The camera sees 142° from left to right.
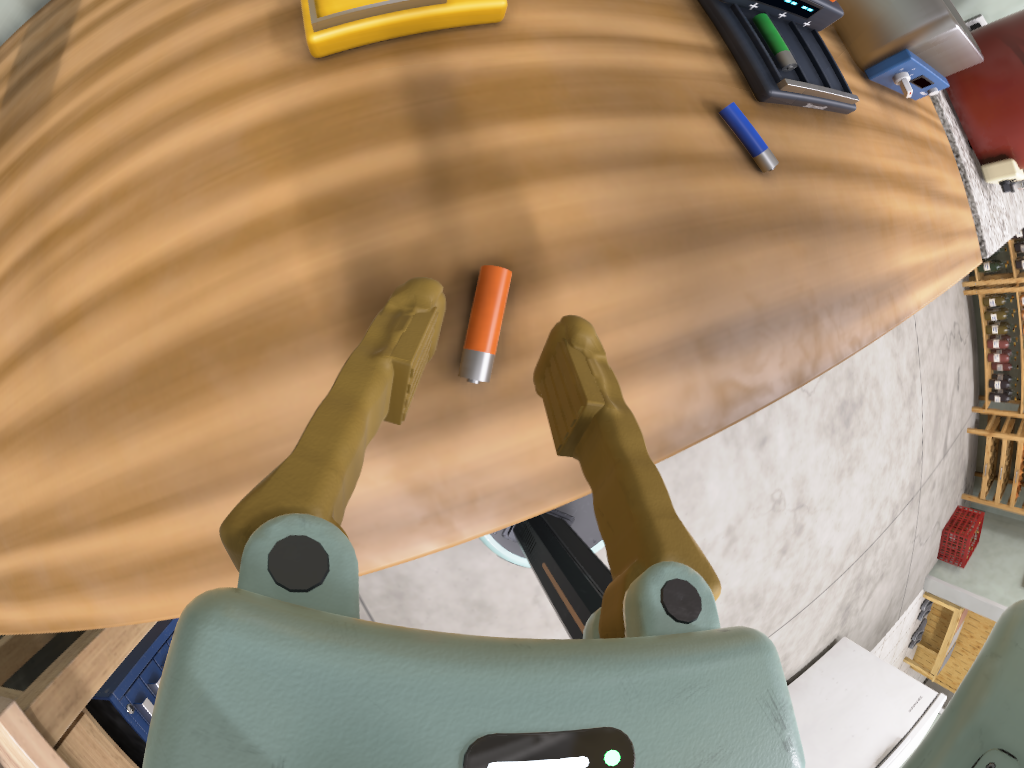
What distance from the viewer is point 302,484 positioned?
63 mm

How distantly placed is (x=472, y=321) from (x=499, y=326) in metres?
0.012

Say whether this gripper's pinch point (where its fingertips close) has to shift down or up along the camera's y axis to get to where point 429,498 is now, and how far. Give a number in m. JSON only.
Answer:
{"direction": "down", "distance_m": 0.068}

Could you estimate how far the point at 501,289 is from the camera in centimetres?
17.2

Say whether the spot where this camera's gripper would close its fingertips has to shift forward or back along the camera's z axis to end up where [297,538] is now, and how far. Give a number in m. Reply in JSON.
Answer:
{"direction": "back", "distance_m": 0.082}

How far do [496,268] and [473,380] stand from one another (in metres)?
0.049

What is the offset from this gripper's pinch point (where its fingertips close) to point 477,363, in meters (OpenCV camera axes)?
(-0.008, 0.007, 0.037)

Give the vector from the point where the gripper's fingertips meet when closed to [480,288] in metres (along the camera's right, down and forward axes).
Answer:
(-0.007, -0.025, 0.038)

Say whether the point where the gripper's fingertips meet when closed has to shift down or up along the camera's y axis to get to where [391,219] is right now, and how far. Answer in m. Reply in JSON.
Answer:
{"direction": "up", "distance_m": 0.060}

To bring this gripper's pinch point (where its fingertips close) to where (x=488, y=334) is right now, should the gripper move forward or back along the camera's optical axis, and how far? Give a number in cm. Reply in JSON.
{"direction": "forward", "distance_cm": 3.7}

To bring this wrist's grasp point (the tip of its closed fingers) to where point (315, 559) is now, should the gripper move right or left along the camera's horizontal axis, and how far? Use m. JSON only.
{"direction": "left", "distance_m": 0.022}

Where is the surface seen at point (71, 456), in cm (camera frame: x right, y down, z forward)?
(-25.5, 4.2, 13.9)

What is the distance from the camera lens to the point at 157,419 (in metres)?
0.153

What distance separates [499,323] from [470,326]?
0.041 feet

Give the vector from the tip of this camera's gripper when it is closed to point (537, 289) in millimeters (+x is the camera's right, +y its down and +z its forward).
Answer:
(18, -29, 54)

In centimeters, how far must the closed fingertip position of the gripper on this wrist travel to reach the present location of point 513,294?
5.8

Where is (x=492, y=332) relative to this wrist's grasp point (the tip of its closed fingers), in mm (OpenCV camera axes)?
(-2, -6, 38)

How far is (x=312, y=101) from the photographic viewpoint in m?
0.159

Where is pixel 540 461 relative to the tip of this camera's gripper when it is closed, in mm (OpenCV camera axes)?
(20, 52, 59)

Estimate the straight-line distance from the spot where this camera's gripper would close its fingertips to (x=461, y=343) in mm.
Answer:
51
